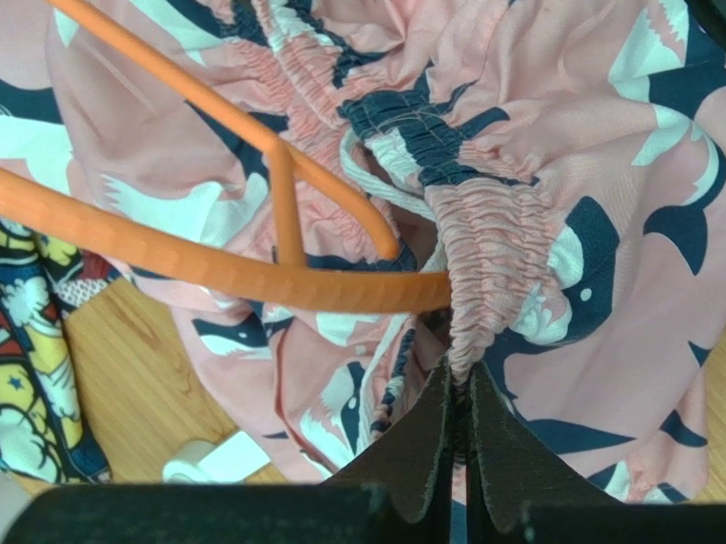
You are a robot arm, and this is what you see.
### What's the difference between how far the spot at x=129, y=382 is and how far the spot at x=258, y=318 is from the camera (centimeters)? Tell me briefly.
About 18.3 cm.

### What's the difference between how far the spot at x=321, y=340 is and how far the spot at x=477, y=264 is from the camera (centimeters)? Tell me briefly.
About 11.3 cm.

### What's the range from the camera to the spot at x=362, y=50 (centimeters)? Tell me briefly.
About 22.1 cm from the camera.

